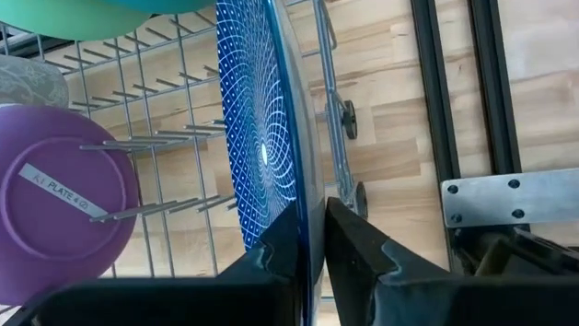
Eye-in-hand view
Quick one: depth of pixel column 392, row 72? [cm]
33.9 centimeters
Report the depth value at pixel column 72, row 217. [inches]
11.3 inches
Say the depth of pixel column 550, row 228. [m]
0.296 meters
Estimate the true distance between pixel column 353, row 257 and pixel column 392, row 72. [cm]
31.1 centimeters
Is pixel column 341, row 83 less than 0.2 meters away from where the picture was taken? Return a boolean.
False
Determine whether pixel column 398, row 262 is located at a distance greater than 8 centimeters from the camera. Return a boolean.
False
